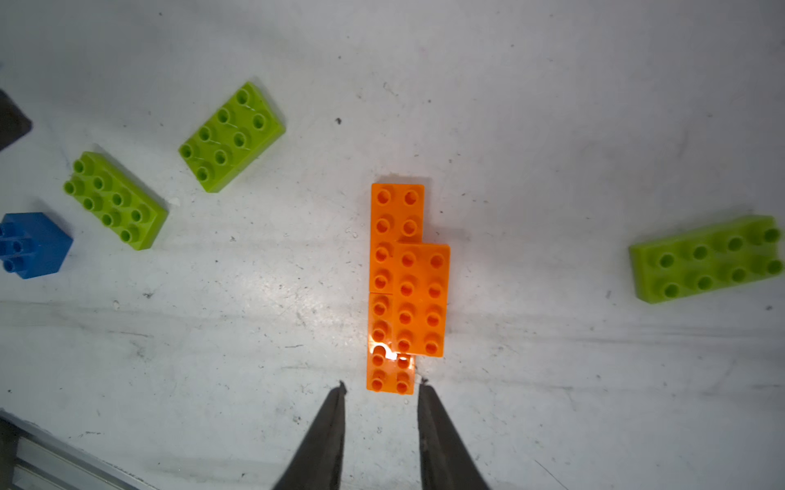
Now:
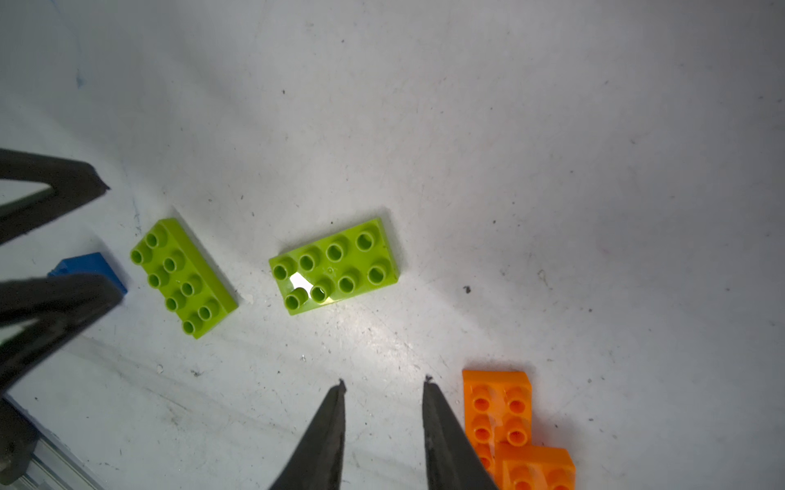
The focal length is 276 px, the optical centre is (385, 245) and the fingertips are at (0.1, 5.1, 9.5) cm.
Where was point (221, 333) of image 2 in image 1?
[160, 245]
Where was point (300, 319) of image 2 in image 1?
[220, 202]
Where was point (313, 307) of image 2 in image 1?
[223, 176]
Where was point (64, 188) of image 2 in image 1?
out of view
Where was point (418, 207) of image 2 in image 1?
[283, 68]
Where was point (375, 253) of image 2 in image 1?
[253, 105]
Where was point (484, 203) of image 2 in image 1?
[329, 44]
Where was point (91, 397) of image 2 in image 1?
[60, 364]
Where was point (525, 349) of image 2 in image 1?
[396, 153]
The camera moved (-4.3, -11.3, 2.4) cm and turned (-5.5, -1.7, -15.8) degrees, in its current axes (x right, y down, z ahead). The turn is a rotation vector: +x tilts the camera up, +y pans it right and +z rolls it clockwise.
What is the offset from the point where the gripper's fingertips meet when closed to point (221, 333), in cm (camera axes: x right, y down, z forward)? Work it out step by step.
Same point in image 1: (160, 245)
Lens distortion: small
Without the rotation = (160, 245) rotated by (5.5, 1.7, 15.8) degrees = (182, 159)
Disparity in y = 159 - 333 = -174 px
Pixels from centre = 159 - 245 = -86 px
Depth = (focal length * move down - pixels from centre * move ahead) / disparity = (276 * (-11.3) - (-86) * 2.4) / (-174) = (-3118.8 - (-206.4)) / (-174) = -2912.4 / (-174) = 16.7 cm
Right of the camera ≈ -9.9 cm
Down from the camera ≈ 5.0 cm
Offset = (right, down, depth) - fingertips = (-9.9, 5.0, 16.7) - (0.1, 5.1, 9.5) = (-10.0, -0.1, 7.2) cm
Between the fingers? no
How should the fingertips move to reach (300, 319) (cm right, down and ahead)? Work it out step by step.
Same point in image 1: (220, 202)
Lens distortion: small
Without the rotation = (220, 202) rotated by (5.5, 1.7, 15.8) degrees = (248, 133)
Disparity in y = 133 - 319 = -186 px
Pixels from centre = 133 - 245 = -112 px
Depth = (focal length * move down - pixels from centre * move ahead) / disparity = (276 * (-11.3) - (-112) * 2.4) / (-186) = (-3118.8 - (-268.8)) / (-186) = -2850 / (-186) = 15.3 cm
Right of the camera ≈ -4.7 cm
Down from the camera ≈ 3.8 cm
Offset = (right, down, depth) - fingertips = (-4.7, 3.8, 15.3) - (0.1, 5.1, 9.5) = (-4.8, -1.3, 5.8) cm
Between the fingers? no
